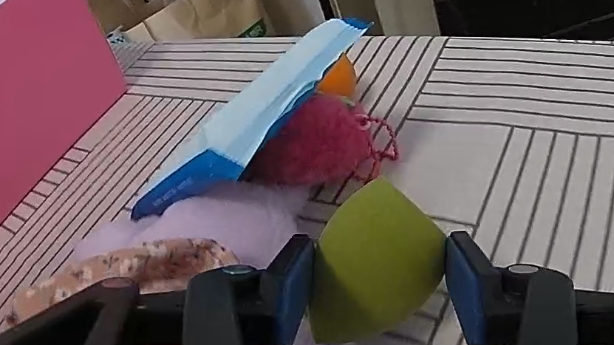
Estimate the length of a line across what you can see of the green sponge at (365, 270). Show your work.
Physical size ~ 4.3 cm
Edges: (311, 326), (423, 213)
Size in pixels = sqrt((423 - 311)**2 + (326 - 213)**2) = 159 px
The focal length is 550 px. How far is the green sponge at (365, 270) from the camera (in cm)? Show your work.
Distance = focal length * physical size / size in pixels = 550 * 4.3 / 159 = 14.9 cm
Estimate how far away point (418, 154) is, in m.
0.247
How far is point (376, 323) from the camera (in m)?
0.138
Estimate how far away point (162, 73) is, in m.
0.381
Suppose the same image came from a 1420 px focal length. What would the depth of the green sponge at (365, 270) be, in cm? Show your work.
Distance = focal length * physical size / size in pixels = 1420 * 4.3 / 159 = 38.4 cm
